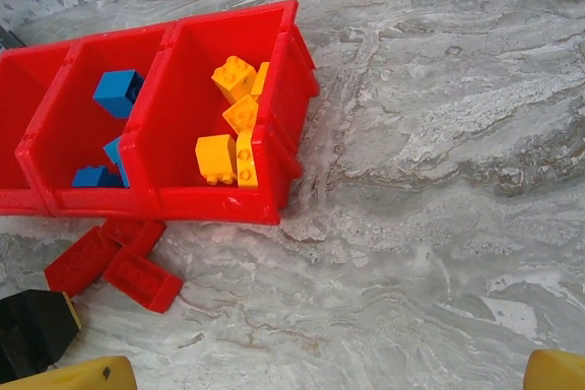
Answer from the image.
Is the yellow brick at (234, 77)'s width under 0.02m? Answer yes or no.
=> No.
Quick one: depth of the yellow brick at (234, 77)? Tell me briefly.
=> 0.361m, roughly.
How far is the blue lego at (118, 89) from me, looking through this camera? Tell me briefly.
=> I'd say 0.367m.
